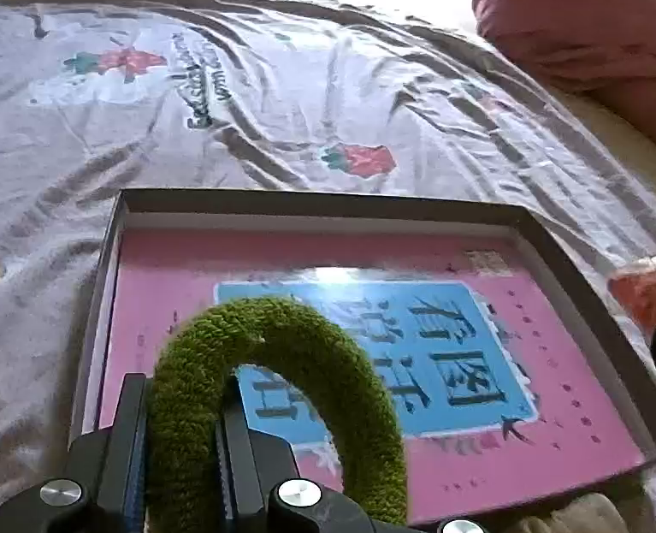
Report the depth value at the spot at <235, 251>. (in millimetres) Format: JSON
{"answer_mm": 332}
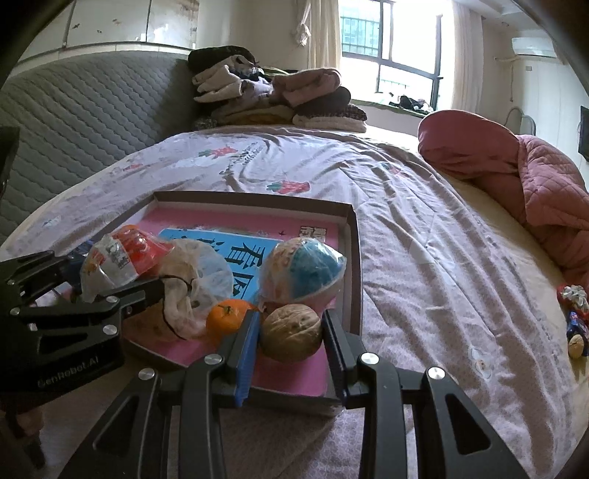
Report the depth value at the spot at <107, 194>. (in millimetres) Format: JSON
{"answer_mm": 369}
